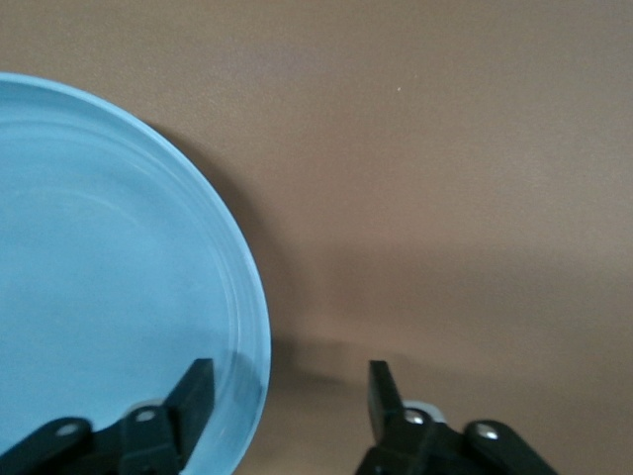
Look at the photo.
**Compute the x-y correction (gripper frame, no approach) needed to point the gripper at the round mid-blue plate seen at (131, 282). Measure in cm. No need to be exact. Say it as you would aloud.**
Seven centimetres left; four centimetres up

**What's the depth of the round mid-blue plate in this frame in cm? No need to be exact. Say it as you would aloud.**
Sixteen centimetres

